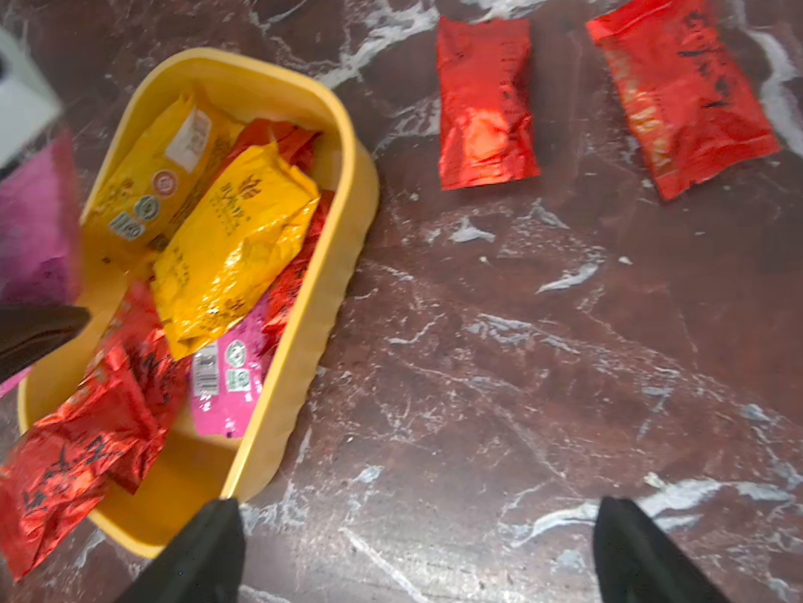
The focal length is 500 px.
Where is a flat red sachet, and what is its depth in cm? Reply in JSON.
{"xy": [482, 103], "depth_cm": 27.1}
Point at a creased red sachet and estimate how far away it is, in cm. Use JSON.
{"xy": [54, 478], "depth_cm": 24.5}
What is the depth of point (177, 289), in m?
0.260
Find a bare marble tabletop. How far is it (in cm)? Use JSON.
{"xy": [718, 379], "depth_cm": 24.2}
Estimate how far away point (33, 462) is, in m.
0.250
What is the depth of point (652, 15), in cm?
25.4
